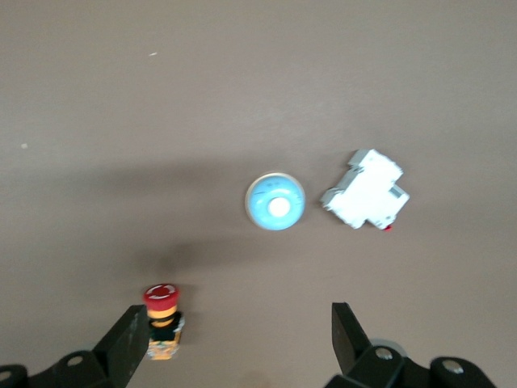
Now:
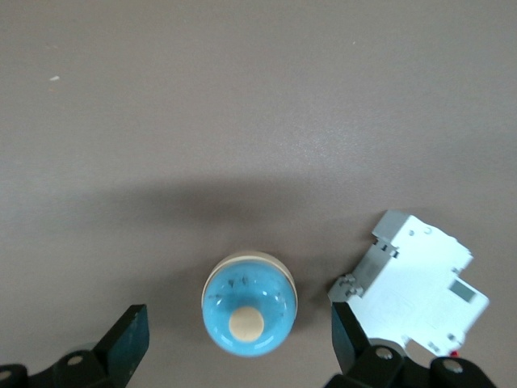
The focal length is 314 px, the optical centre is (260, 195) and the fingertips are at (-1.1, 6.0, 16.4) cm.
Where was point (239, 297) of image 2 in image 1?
[274, 192]
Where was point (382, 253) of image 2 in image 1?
[354, 172]
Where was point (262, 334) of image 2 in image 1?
[287, 213]
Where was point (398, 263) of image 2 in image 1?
[362, 176]
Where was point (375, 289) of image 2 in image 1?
[349, 191]
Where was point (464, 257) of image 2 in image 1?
[398, 173]
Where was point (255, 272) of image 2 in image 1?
[282, 180]
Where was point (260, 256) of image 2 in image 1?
[282, 174]
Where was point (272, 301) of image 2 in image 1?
[292, 196]
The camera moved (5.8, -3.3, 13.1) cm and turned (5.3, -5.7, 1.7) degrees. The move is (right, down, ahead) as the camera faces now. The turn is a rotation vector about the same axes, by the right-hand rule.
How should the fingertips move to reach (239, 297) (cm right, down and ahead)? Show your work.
In image 1: (274, 192)
Lens distortion: small
Corrected for the turn = (274, 192) rotated by (-5.3, 5.7, -1.7) degrees = (306, 220)
Disparity in y = 220 - 297 = -77 px
Pixels from centre = 220 - 195 = 25 px
Depth = (focal length * move down - pixels from centre * move ahead) / disparity = (314 * (-3.3) - 25 * 13.1) / (-77) = (-1036.2 - 327.5) / (-77) = -1363.7 / (-77) = 17.7 cm
Right of the camera = (x - centre x) * depth / focal length = (239 - 260) * 17.7 / 314 = -1.2 cm
Down from the camera = (y - centre y) * depth / focal length = (297 - 195) * 17.7 / 314 = 5.7 cm
Offset = (right, down, depth) - fingertips = (-1.2, 5.7, 17.7) - (-1.1, 6.0, 16.4) = (-0.1, -0.3, 1.3) cm
Would closing now pinch that exact spot? maybe
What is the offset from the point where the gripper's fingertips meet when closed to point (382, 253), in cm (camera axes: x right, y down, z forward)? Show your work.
In image 1: (354, 172)
Lens distortion: small
Corrected for the turn = (354, 172) rotated by (-5.3, 5.7, -1.7) degrees = (389, 197)
Disparity in y = 197 - 253 = -56 px
Pixels from centre = 197 - 195 = 2 px
Depth = (focal length * move down - pixels from centre * move ahead) / disparity = (314 * (-3.3) - 2 * 13.1) / (-56) = (-1036.2 - 26.2) / (-56) = -1062.4 / (-56) = 19.0 cm
Right of the camera = (x - centre x) * depth / focal length = (382 - 260) * 19.0 / 314 = 7.4 cm
Down from the camera = (y - centre y) * depth / focal length = (253 - 195) * 19.0 / 314 = 3.5 cm
Offset = (right, down, depth) - fingertips = (7.4, 3.5, 19.0) - (-1.1, 6.0, 16.4) = (8.5, -2.5, 2.6) cm
Would closing now pinch that exact spot? no
